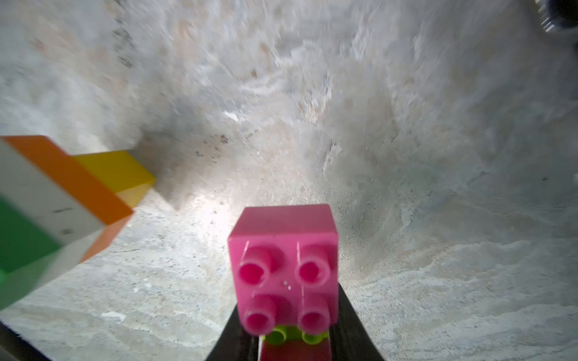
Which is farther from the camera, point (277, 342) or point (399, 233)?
point (399, 233)

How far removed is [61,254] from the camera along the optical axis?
0.088 meters

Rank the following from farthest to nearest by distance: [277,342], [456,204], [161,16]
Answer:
[456,204]
[161,16]
[277,342]

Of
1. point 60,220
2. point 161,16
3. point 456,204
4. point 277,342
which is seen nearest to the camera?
point 277,342

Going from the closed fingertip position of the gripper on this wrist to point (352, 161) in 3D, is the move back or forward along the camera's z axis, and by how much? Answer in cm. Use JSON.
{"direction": "forward", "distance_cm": 6.4}

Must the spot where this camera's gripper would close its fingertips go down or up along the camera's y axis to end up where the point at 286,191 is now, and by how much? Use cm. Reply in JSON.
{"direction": "up", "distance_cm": 4.1}

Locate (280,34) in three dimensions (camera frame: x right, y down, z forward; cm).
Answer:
(-1.0, -9.4, 14.2)

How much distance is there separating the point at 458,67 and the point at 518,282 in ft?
0.598

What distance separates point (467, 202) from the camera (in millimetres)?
165

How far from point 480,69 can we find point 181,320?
31.0 centimetres

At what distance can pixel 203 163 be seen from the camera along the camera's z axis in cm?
16.0

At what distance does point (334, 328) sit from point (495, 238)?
0.630ft

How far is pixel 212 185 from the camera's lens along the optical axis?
163mm

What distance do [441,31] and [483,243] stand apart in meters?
0.161

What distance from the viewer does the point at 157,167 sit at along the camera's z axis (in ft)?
0.528

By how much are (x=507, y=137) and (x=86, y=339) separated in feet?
1.312

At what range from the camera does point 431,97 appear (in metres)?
0.150

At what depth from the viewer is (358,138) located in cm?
15.6

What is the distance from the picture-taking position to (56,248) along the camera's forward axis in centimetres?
8.5

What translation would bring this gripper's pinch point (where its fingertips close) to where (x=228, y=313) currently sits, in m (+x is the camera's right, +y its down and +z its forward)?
(-0.060, 0.065, 0.091)

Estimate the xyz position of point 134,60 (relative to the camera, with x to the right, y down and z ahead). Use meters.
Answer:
(-0.116, -0.079, 0.146)

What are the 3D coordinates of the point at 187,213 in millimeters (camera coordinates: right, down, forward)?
(-88, 28, 168)

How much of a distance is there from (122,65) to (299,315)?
191 millimetres

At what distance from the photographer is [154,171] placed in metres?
0.162

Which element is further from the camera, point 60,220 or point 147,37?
point 147,37

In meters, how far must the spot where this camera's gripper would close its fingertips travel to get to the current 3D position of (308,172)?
0.086

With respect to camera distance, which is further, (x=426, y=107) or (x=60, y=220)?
(x=426, y=107)
